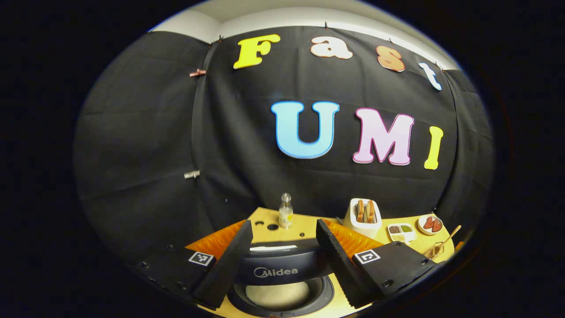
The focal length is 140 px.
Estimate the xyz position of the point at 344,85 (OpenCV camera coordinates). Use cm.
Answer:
(31.9, -44.3, 57.2)

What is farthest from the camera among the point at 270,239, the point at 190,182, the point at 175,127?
the point at 190,182

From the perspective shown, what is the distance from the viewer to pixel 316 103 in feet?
2.06

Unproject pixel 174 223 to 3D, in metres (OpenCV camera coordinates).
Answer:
(-0.625, 0.409, 0.560)

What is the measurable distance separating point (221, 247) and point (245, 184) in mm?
726

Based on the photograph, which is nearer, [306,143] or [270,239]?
[270,239]

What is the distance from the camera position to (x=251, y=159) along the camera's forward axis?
0.73 m

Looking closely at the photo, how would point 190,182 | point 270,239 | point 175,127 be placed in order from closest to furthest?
point 270,239 < point 175,127 < point 190,182

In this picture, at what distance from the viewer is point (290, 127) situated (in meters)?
0.67

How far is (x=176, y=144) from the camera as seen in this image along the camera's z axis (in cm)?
62.9

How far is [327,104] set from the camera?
2.021ft

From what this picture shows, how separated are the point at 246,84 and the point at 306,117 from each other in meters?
0.42

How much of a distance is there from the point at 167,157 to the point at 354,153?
3.199ft

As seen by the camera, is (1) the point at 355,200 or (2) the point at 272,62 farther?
(2) the point at 272,62

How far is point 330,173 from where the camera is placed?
0.67 meters

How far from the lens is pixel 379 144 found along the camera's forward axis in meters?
0.58

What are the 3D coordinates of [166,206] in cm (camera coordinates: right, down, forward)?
(-63.5, 28.1, 53.5)

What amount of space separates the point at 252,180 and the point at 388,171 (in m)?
0.74

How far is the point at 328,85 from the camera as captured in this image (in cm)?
59.4

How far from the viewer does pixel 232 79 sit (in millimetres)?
693

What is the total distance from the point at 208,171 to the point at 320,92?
819mm

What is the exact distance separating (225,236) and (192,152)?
0.84 meters
